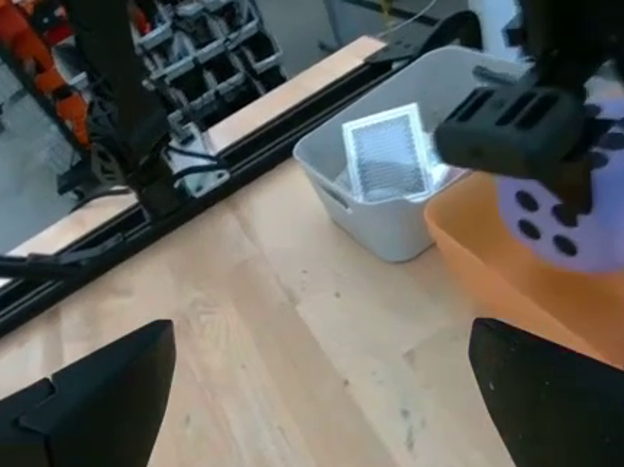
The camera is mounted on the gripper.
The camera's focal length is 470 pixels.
Q1. Is the die at pixel (601, 174) in the direction the gripper goes when it moves right in the camera image? Format: JSON
A1. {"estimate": "yes"}

Q2. Does the left side of the frame lie nearer to the die at pixel (601, 174) than the right side does? Format: JSON
A2. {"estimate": "no"}

